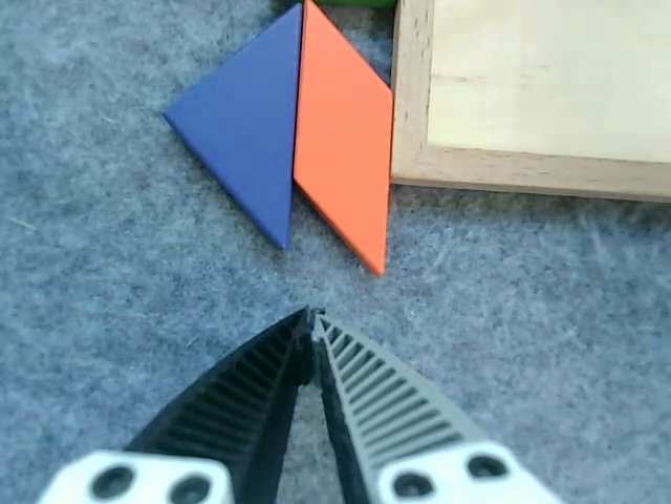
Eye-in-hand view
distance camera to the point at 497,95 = 5 inches
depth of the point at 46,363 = 5 inches
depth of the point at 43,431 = 5 inches
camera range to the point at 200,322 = 5 inches
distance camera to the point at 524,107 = 5 inches
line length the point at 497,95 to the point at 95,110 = 4 inches
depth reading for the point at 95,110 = 5 inches
